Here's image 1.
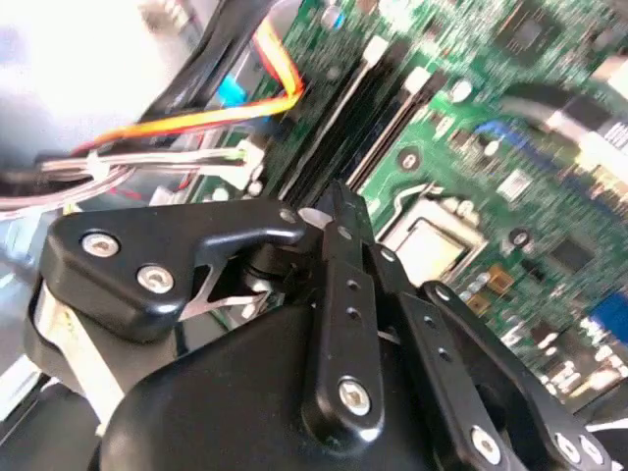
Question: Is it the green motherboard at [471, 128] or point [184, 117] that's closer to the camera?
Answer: point [184, 117]

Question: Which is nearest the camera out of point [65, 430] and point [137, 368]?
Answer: point [137, 368]

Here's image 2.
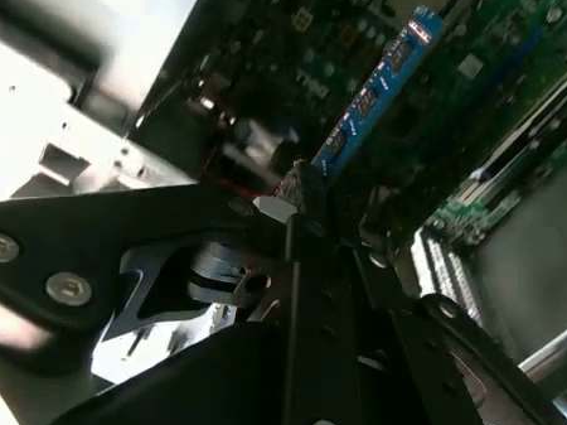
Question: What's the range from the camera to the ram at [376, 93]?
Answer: approximately 0.160 meters

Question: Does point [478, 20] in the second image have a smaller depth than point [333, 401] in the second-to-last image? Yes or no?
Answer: no

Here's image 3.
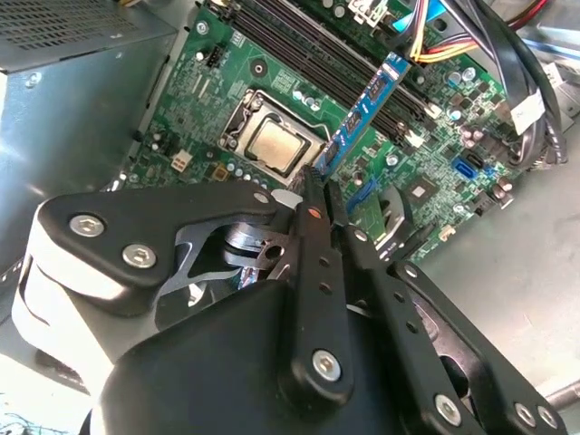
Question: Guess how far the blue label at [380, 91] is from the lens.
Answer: approximately 0.157 meters

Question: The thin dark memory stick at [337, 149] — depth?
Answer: approximately 0.167 meters

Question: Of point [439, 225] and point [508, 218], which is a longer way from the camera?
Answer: point [439, 225]

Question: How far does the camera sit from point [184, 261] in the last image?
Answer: approximately 0.098 meters

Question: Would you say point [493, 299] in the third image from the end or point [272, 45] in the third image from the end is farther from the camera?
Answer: point [493, 299] in the third image from the end

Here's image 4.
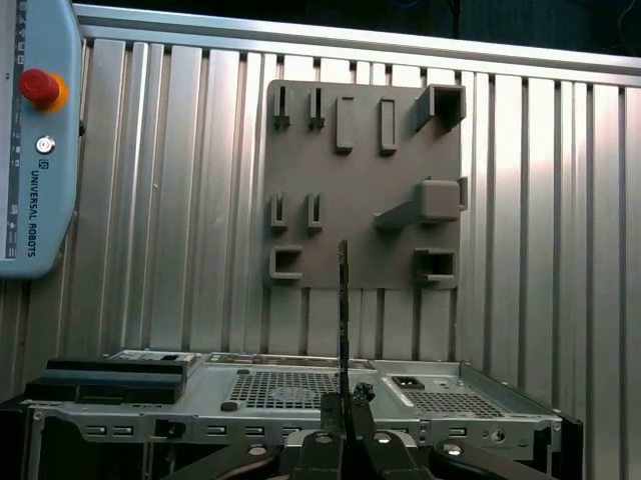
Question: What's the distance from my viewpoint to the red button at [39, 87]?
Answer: approximately 0.343 meters

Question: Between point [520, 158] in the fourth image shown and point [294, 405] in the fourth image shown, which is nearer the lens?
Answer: point [294, 405] in the fourth image shown

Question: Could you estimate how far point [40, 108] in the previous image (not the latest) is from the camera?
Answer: approximately 0.142 meters

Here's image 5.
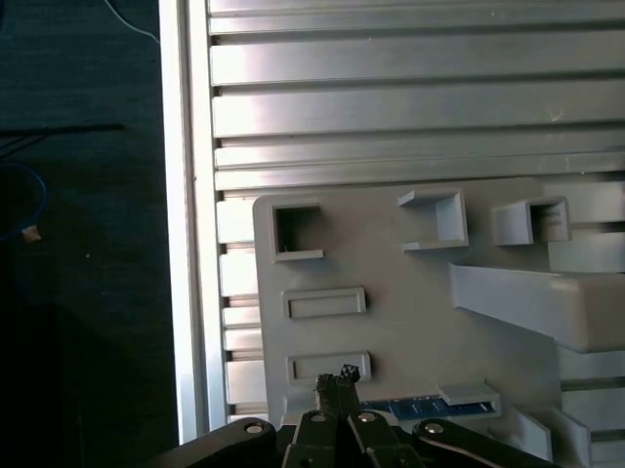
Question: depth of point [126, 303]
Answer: approximately 1.108 meters

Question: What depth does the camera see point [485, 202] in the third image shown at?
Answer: approximately 0.263 meters

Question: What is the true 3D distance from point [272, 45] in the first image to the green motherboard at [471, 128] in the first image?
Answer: approximately 0.103 meters

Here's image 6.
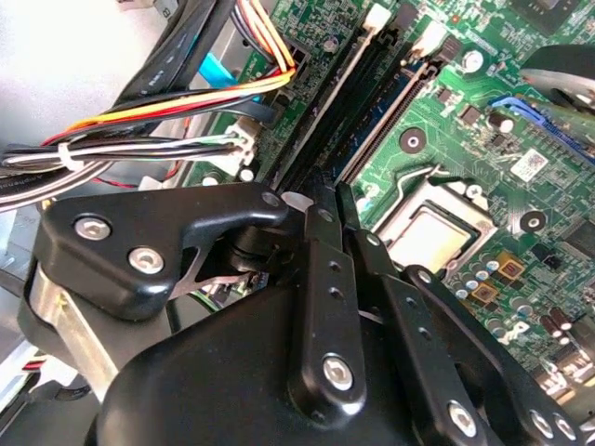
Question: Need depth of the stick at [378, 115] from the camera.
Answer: approximately 0.152 meters

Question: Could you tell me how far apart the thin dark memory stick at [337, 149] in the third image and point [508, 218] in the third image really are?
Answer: approximately 0.158 meters

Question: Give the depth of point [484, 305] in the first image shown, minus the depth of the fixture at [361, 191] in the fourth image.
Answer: -0.197 meters

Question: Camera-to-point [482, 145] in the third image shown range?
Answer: approximately 0.235 meters

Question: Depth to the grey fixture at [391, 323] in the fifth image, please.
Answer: approximately 0.282 meters

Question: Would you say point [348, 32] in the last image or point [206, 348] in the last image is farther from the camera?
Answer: point [348, 32] in the last image

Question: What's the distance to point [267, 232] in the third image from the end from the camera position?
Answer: approximately 0.409 meters

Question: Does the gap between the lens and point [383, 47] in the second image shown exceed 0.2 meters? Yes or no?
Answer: yes

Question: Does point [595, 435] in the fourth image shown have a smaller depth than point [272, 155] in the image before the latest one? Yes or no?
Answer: no

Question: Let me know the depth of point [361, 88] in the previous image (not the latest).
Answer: approximately 0.295 meters

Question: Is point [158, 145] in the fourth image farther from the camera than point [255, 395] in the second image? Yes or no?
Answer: yes

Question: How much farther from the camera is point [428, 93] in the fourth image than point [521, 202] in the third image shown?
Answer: 0.147 meters

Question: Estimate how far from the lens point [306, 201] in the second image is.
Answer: approximately 0.141 meters

